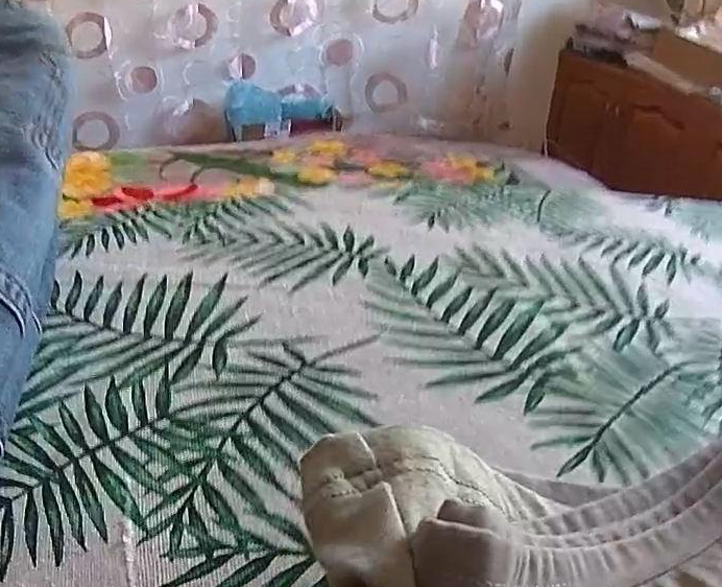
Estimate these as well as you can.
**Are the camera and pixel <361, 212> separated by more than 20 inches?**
no

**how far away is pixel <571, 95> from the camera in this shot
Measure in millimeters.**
~2158 millimeters

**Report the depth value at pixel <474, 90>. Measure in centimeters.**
~214.7 centimeters

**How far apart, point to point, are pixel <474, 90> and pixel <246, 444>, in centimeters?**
~213.2 centimeters

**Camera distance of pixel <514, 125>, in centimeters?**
~225.9 centimeters

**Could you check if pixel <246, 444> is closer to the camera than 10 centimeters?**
no

